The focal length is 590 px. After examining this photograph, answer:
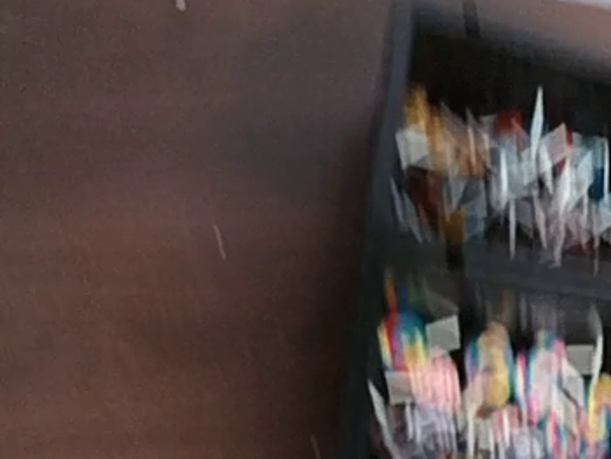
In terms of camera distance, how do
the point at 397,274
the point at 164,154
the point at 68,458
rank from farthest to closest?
the point at 164,154 > the point at 68,458 > the point at 397,274

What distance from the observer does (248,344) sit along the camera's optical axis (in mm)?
274

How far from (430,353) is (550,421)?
7.0cm

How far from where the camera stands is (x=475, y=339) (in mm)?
268

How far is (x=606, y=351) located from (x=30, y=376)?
29.8cm

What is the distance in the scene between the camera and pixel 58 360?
265 mm

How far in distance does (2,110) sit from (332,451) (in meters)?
0.256

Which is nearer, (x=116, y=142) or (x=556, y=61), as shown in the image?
(x=556, y=61)

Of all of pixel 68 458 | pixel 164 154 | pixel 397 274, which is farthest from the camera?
pixel 164 154

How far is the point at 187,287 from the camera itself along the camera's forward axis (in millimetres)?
281

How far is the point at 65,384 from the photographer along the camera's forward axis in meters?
0.261

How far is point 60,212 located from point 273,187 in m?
0.111

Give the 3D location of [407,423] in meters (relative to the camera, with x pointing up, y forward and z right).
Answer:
(-0.088, 0.254, 0.045)

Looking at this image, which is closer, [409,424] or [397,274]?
[397,274]

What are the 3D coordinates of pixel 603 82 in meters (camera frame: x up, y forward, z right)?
(0.078, 0.266, 0.147)

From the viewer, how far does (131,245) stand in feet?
0.935

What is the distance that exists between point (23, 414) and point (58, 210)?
0.102 metres

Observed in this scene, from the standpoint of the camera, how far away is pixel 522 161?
29.8cm

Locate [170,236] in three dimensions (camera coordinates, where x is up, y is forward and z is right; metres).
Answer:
(-0.003, 0.288, -0.067)

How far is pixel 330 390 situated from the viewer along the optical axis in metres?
0.270

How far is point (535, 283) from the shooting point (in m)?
0.210

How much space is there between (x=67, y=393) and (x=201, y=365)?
0.068m
